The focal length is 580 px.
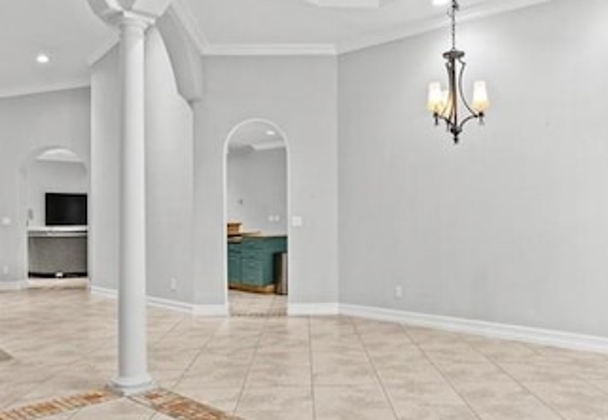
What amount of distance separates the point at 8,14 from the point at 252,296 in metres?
4.98

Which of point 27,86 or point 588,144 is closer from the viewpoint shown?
point 588,144

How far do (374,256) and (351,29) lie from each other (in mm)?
2649

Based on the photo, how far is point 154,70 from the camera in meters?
7.94

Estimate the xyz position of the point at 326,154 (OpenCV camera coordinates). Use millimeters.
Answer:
(300, -696, 7251)

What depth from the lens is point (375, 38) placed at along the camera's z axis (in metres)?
6.82

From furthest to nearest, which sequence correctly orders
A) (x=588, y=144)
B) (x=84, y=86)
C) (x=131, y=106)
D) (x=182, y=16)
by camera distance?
(x=84, y=86)
(x=182, y=16)
(x=588, y=144)
(x=131, y=106)

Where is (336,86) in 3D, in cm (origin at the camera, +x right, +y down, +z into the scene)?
(42, -155, 726)

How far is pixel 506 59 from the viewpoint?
228 inches

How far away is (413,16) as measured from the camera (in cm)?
623

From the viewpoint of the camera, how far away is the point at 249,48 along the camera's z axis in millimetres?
7216

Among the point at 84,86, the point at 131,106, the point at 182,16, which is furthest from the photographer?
the point at 84,86

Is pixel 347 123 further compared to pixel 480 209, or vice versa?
pixel 347 123

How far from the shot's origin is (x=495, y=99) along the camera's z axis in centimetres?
589

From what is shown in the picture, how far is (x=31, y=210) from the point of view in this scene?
1291 cm

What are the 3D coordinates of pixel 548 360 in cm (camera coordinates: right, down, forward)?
(211, 129, 493)

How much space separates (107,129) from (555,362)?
22.1ft

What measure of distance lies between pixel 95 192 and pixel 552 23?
263 inches

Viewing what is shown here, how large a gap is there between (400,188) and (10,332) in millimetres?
4564

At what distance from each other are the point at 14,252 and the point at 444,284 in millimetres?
7555

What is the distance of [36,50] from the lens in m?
8.12

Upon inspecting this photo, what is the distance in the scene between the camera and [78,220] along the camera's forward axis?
13145 mm

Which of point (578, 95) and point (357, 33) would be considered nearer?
point (578, 95)
